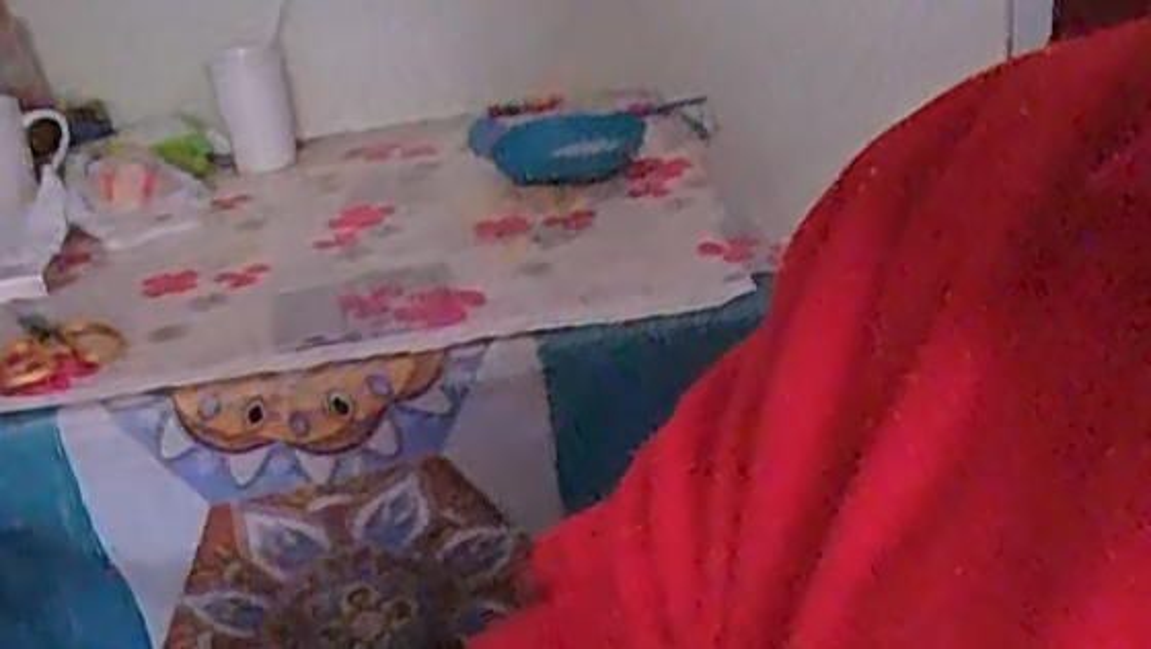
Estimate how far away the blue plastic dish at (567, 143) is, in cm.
118.3
